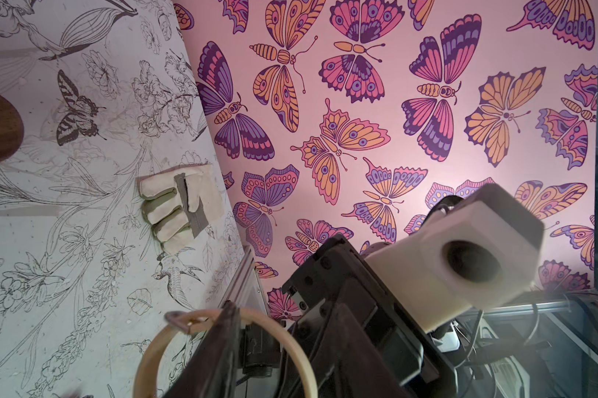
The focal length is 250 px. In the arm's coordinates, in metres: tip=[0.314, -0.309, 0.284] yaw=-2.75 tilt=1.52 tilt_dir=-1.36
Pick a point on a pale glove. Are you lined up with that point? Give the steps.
Pale glove: pixel (180, 206)
Where the gripper would land if lowered vertically: left of the image
Offset right in the image ≈ 0.160 m
Offset up in the image ≈ 0.301 m
Image right, in the arm's axes = (cos(yaw), sin(yaw)) = (cos(-2.75), sin(-2.75)) = (-0.924, -0.382)
Image up, in the arm's axes = (-sin(yaw), cos(yaw)) = (0.382, -0.924)
Move = offset right × image right + offset up × image up = 0.160 × (-0.924, -0.382) + 0.301 × (0.382, -0.924) = (-0.033, -0.339) m
Goal = tip + move = (0.314, -0.309) + (-0.033, -0.339) = (0.281, -0.648) m
Distance to move = √((-0.033)² + (-0.339)²) = 0.341 m
Lined up (within 0.02 m)? 0.341 ≥ 0.02, so no
